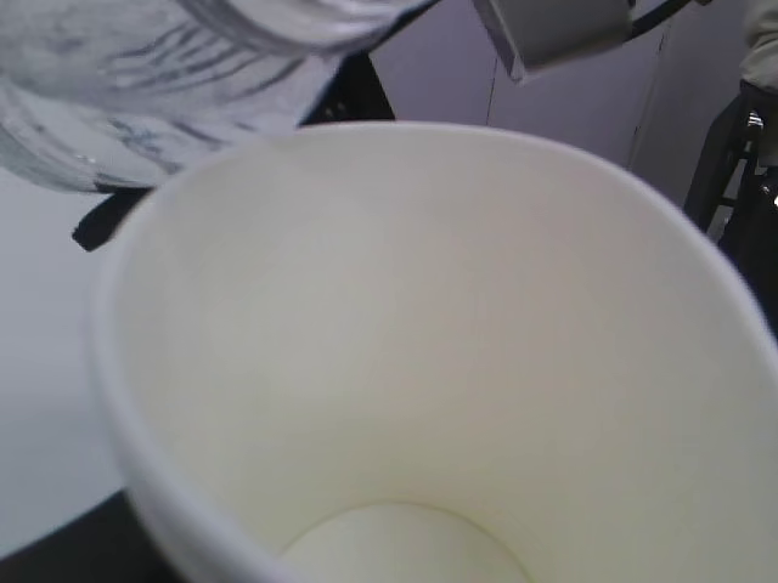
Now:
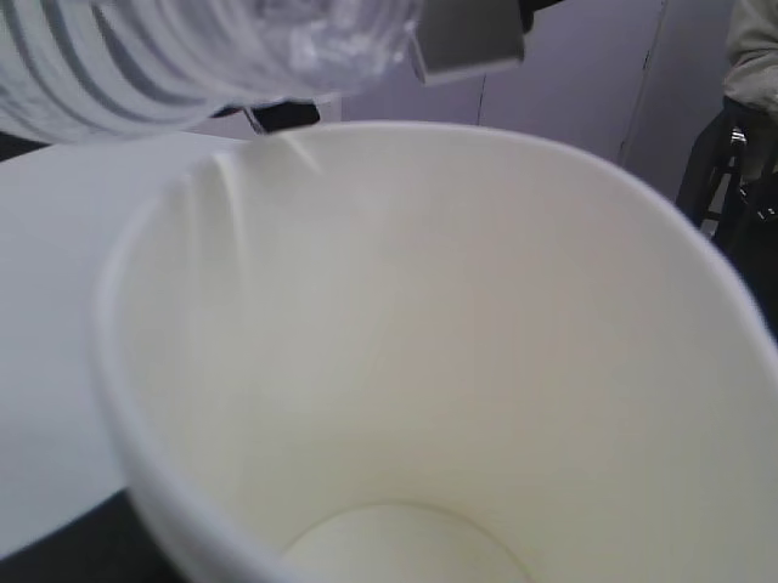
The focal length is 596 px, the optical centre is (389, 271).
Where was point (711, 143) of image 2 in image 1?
[728, 127]
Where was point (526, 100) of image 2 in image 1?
[539, 84]
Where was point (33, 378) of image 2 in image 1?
[44, 359]
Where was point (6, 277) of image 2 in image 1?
[17, 259]
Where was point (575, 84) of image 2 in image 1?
[588, 68]
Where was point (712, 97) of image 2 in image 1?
[729, 81]
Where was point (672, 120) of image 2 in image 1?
[687, 105]
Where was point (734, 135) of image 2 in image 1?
[751, 119]
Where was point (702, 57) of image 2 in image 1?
[718, 40]
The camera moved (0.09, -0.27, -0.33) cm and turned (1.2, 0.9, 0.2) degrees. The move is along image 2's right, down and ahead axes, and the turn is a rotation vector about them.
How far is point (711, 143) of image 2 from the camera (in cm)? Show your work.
In image 1: (728, 127)
Lens distortion: small
Without the rotation = (728, 127) rotated by (-1.2, -0.9, -0.2) degrees = (714, 140)
Disparity in x = 714 − 711 = 3 px, too small to triangulate
Depth by eye ≈ 95.5 cm
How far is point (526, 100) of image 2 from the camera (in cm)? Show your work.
In image 1: (539, 84)
Lens distortion: small
Without the rotation = (539, 84) rotated by (-1.2, -0.9, -0.2) degrees = (528, 98)
Disparity in x = 528 − 526 = 2 px, too small to triangulate
Depth by eye ≈ 138.7 cm
